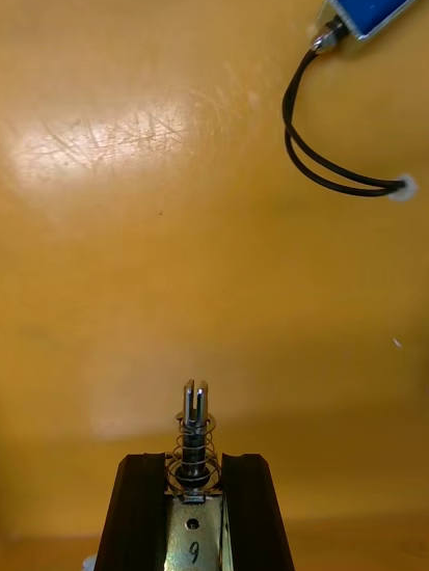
### So how much further back is the point at [75, 524] than the bin located at [164, 212], then? A rough figure will do.
Around 0.05 m

### How far does the camera sit from the point at [135, 522]? A rough figure will do.
Around 0.08 m

### What's the range from the camera to the point at [62, 53]? A rough figure will do.
Around 0.12 m

### Judging from the image, how far is the point at [62, 53] from the bin located at [164, 212]? A rough figure will do.
Around 0.06 m

### Hey, which is nearer the camera, the point at [427, 60] or the point at [41, 246]?
The point at [427, 60]

### In this picture, how far from the camera is the point at [5, 187]? A rough figure will do.
Around 0.13 m

### I'm checking: the point at [99, 246] further than 0.3 m from the camera? Write 1 for yes and 0 for no.
0

